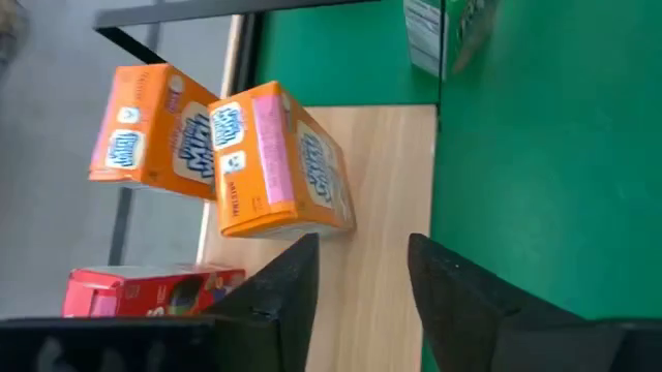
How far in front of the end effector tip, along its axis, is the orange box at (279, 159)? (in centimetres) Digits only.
5.3
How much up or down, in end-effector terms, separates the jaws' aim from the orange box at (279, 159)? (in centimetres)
up by 1.5
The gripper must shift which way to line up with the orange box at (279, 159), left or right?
left
